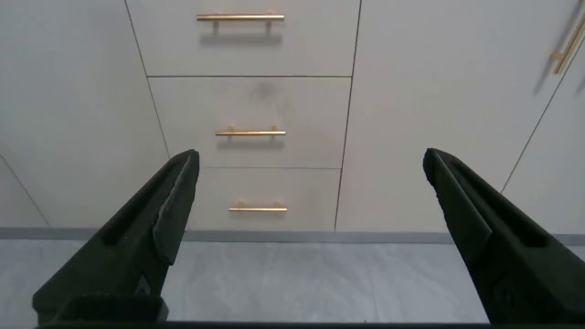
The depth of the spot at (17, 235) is 0.94 meters.
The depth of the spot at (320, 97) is 0.64 meters.
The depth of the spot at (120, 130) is 0.68 meters.
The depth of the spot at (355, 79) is 0.62 meters.
